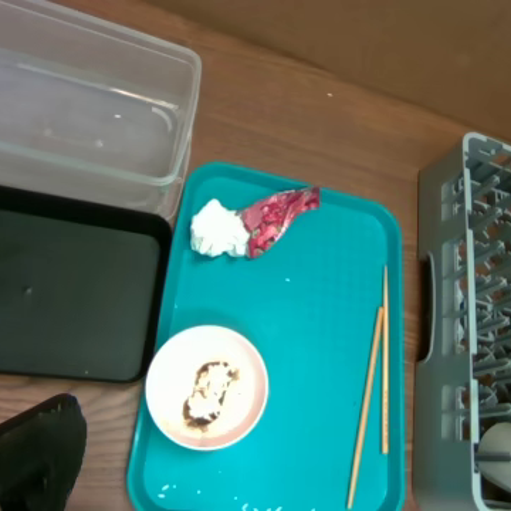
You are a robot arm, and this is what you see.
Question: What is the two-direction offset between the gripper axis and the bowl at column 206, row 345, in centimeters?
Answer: 10.6 cm left / 22.6 cm down

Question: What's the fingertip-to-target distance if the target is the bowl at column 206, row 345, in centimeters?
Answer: 41.1 cm

